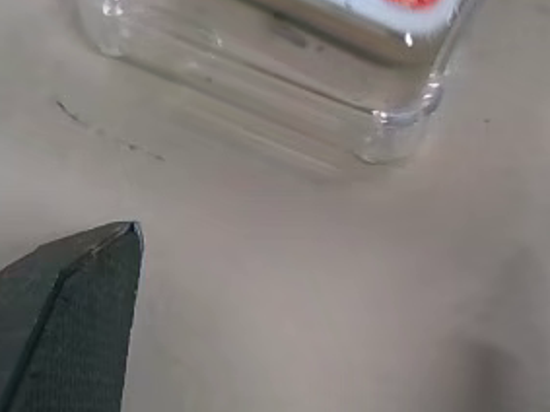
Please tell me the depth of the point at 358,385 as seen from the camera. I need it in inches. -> 4.1 inches
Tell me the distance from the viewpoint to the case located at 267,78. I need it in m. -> 0.123 meters
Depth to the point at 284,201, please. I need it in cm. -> 11.5 centimeters
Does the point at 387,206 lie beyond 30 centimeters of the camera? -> Nope
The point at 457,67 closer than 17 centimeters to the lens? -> Yep
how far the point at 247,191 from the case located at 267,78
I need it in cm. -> 2.0 centimeters
